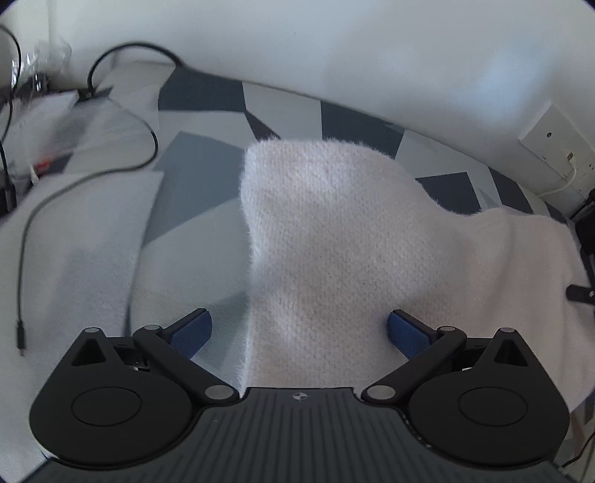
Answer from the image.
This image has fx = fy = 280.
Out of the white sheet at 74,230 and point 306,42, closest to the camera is the white sheet at 74,230.
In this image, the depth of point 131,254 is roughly 15.9 cm.
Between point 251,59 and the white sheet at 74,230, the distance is 24.6 cm.
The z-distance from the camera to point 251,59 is 25.4 cm.
